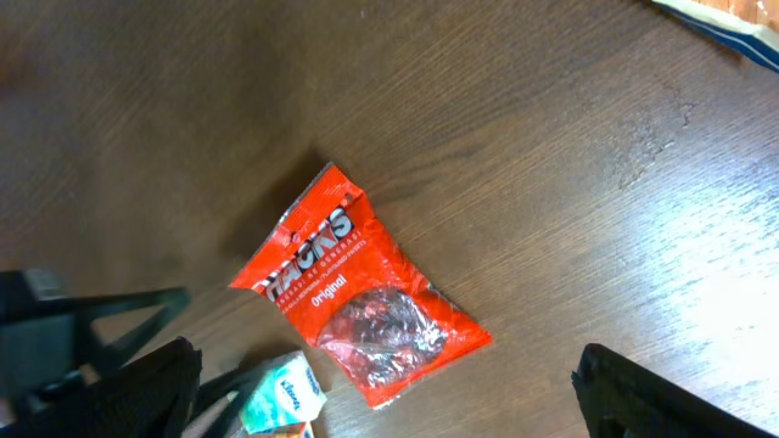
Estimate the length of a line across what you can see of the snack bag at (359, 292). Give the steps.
Actual span ≈ 15.1 cm
Opposite edges: (280, 223), (443, 365)
Span in the image = √((443 − 280)² + (365 − 223)²) = 216 px
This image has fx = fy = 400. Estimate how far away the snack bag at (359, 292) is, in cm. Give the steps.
Distance = focal length × actual span ÷ span in the image = 400 × 15.1 ÷ 216 = 28.0 cm
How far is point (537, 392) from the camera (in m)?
0.30
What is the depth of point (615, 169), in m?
0.25
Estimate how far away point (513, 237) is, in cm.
27.4
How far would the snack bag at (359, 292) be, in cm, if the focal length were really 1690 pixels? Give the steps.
Distance = focal length × actual span ÷ span in the image = 1690 × 15.1 ÷ 216 = 118.1 cm
